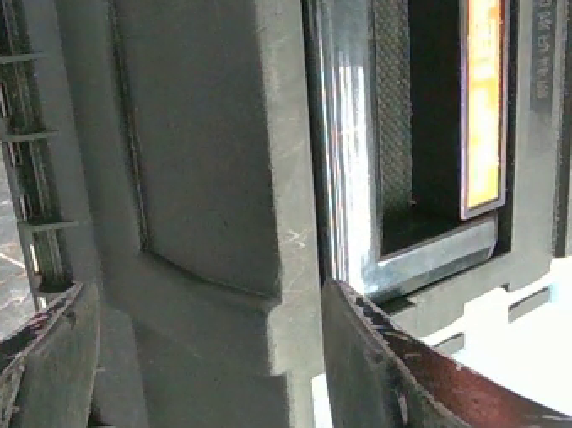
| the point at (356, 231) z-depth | 0.175 meters |
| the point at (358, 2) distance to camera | 0.160 meters |
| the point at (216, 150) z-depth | 0.159 meters |
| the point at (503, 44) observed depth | 0.194 meters |
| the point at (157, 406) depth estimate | 0.211 meters |
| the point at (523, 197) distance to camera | 0.214 meters |
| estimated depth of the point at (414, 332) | 0.193 meters |
